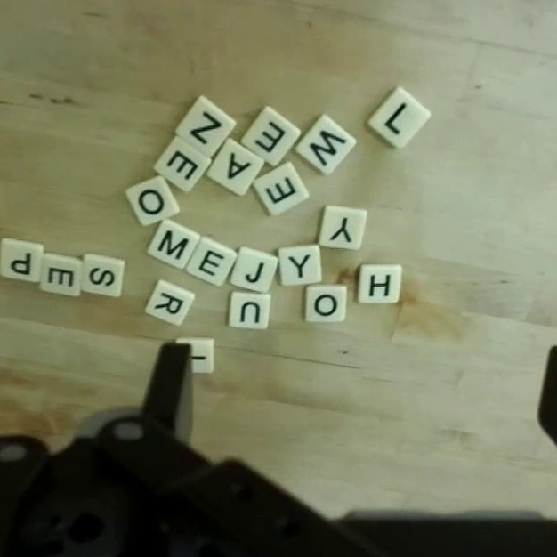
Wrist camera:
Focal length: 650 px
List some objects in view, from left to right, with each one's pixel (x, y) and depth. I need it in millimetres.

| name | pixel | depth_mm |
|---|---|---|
| white letter tile | [102, 275] | 303 |
| white letter tile | [151, 201] | 286 |
| white letter tile | [169, 302] | 310 |
| white letter tile | [173, 244] | 295 |
| white letter tile | [182, 165] | 279 |
| white letter tile | [205, 126] | 271 |
| white letter tile | [212, 262] | 299 |
| white letter tile | [254, 270] | 301 |
| white letter tile | [270, 136] | 273 |
| white letter tile | [281, 189] | 283 |
| white letter tile | [299, 265] | 300 |
| white letter tile | [324, 303] | 311 |
| white letter tile | [326, 145] | 274 |
| white letter tile | [342, 227] | 291 |
| white letter tile | [401, 116] | 268 |

